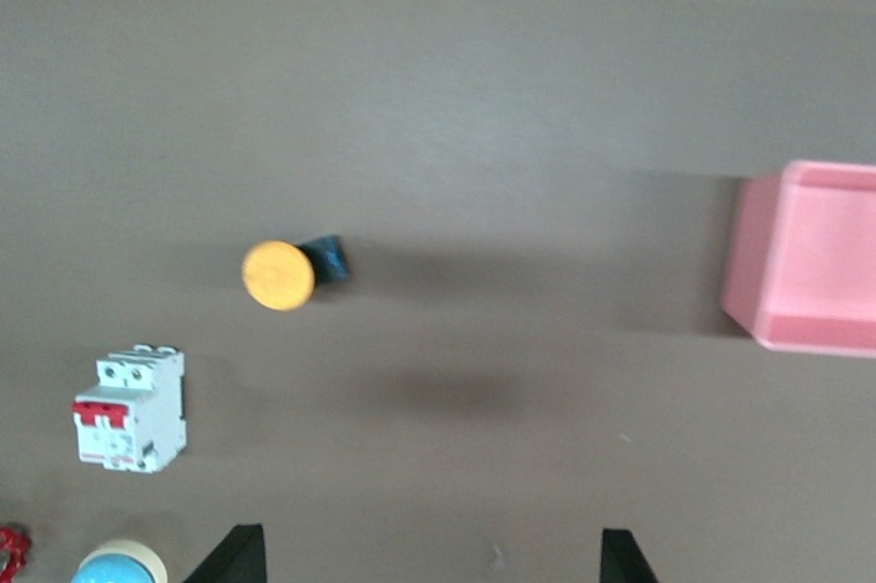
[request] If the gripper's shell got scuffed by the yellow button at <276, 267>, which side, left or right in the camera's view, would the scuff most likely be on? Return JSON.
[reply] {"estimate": "left"}
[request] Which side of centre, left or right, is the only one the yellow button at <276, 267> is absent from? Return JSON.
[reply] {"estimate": "right"}
